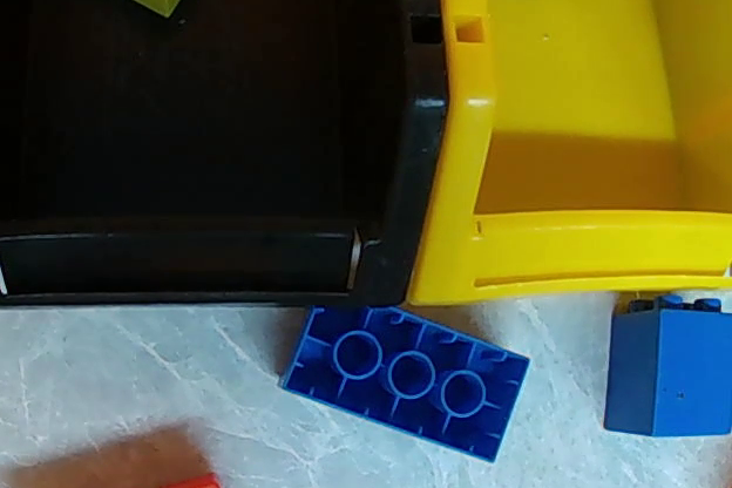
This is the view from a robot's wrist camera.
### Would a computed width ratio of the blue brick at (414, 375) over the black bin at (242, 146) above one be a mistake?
Yes

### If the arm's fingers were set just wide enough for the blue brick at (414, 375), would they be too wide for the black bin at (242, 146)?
No

